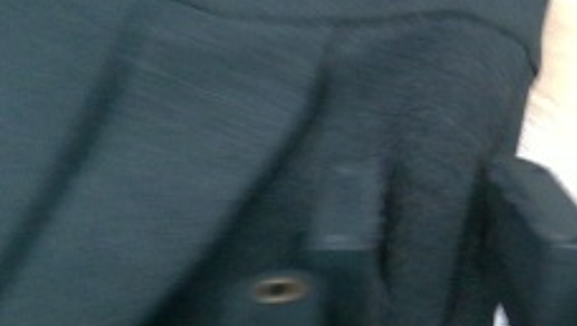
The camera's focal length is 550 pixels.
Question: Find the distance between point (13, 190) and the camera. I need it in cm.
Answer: 14.5 cm

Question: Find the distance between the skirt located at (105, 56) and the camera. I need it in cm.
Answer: 16.4 cm

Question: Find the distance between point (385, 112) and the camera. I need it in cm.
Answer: 13.1 cm

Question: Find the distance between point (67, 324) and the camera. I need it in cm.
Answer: 12.1 cm

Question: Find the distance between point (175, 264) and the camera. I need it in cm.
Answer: 12.3 cm

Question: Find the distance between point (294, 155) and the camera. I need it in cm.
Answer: 13.6 cm

